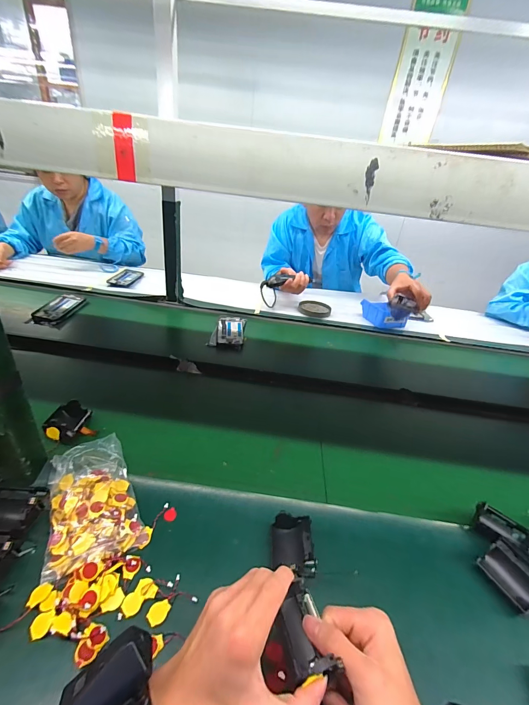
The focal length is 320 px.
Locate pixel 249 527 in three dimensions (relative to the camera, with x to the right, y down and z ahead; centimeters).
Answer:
(-2.1, 24.0, 44.2)

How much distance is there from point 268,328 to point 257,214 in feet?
4.65

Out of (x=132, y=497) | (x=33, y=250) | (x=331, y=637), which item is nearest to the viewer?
(x=331, y=637)

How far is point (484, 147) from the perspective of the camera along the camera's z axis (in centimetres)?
42.6

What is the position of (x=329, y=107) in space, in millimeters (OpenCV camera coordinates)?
(408, -1531, 1952)

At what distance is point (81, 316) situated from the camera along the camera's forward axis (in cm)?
89.1

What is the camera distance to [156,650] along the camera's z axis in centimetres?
33.0

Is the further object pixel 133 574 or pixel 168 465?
pixel 168 465

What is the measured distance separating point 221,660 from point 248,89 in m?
2.38

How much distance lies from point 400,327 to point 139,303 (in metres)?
0.87

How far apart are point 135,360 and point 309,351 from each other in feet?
2.07

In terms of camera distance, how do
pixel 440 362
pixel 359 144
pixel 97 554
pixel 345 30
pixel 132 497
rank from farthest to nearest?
pixel 345 30
pixel 440 362
pixel 132 497
pixel 97 554
pixel 359 144

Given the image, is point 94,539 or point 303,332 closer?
point 94,539

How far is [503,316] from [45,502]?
1492 millimetres

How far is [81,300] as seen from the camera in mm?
963

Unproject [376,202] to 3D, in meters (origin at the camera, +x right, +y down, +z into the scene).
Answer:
(0.095, -0.128, 0.268)

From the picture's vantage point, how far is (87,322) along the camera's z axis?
0.91m

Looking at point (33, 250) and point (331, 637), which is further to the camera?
point (33, 250)

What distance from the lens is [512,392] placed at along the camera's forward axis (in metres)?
0.99

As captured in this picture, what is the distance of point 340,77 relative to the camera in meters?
1.82

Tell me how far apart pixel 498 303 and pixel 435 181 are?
4.160 feet

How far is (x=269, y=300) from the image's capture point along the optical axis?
1118 mm

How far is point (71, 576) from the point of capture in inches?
14.32
